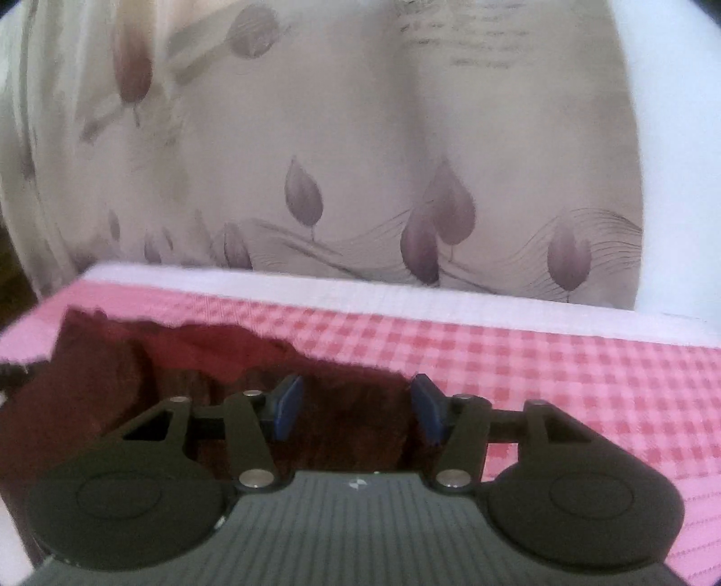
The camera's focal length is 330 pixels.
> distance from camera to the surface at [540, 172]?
Depth: 26.7 centimeters.
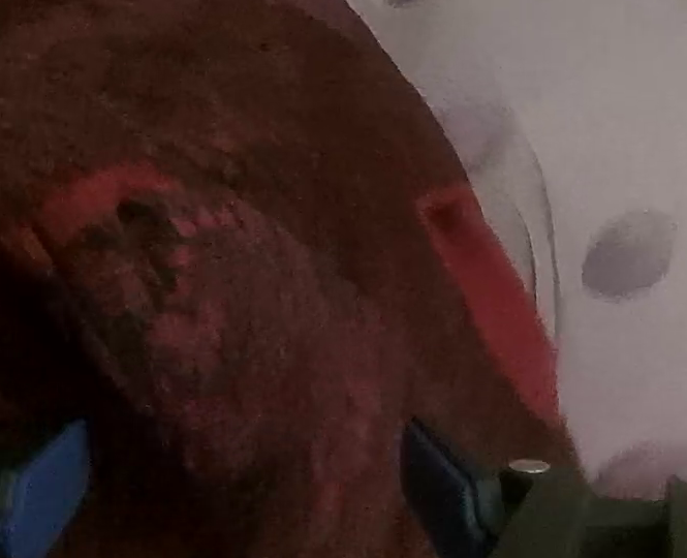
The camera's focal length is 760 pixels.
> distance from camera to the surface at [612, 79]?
Depth: 51.1 centimeters.
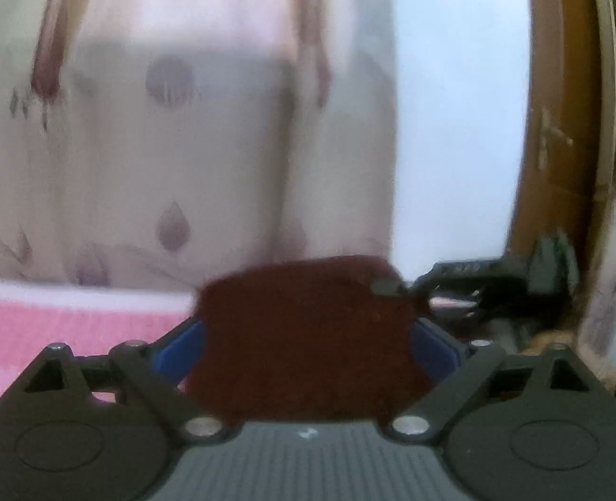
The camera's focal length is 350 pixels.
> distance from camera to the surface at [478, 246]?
Depth: 79.1 centimeters.
